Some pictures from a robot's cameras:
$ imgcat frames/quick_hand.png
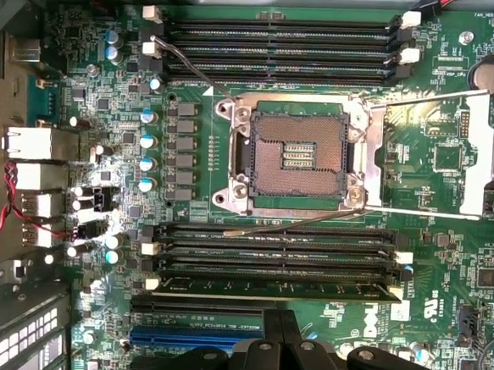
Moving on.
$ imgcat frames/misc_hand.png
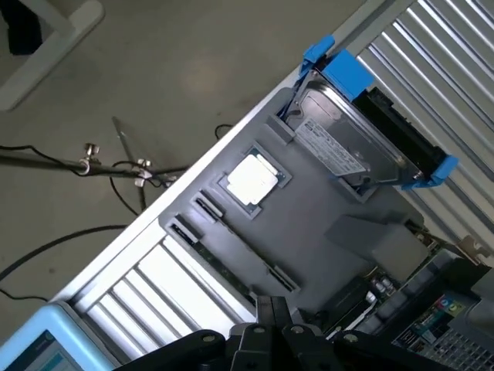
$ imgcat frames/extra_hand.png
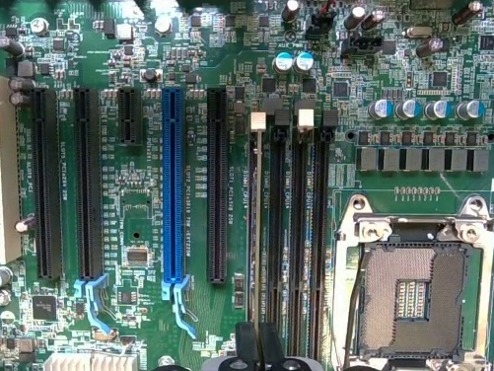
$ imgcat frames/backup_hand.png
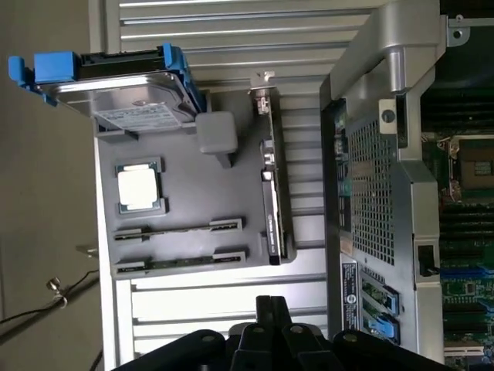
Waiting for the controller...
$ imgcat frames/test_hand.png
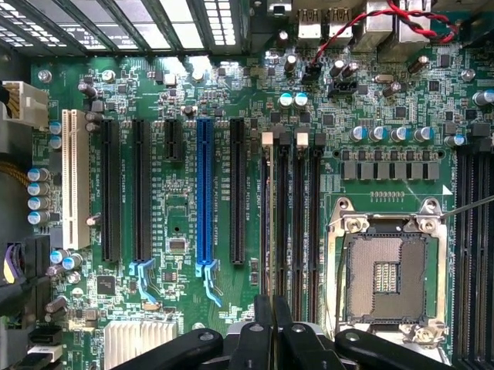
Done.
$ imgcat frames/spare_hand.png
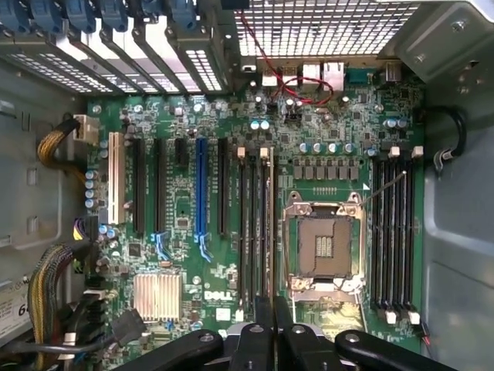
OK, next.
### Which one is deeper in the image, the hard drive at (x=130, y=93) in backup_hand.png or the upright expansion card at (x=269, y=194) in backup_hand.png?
The upright expansion card sits farther back.

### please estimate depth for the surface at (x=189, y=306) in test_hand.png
Maybe 200 mm.

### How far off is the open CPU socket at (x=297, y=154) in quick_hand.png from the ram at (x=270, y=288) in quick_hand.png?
Estimated: 82 mm.

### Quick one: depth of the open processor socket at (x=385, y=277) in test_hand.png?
Around 196 mm.

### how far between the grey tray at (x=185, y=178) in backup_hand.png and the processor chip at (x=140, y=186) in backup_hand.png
Around 51 mm.

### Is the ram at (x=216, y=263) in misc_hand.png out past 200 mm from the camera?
Yes.

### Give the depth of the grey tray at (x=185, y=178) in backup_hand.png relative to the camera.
That's 350 mm.

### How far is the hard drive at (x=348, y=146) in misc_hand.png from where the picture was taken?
222 mm from the camera.

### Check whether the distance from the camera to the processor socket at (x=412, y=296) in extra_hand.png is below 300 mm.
Yes.

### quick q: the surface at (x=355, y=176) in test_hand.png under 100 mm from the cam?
No.

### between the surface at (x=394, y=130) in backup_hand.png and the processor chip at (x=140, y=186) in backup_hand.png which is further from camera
It would be the processor chip at (x=140, y=186) in backup_hand.png.

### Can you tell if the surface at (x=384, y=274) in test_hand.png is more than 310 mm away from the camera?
No.

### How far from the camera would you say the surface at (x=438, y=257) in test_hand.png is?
I'd say 195 mm.

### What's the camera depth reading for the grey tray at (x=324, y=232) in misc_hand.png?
Its depth is about 326 mm.

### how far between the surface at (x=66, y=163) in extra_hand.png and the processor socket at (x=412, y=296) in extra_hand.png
About 182 mm apart.

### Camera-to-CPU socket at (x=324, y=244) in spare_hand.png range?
The camera is 288 mm from the CPU socket at (x=324, y=244) in spare_hand.png.

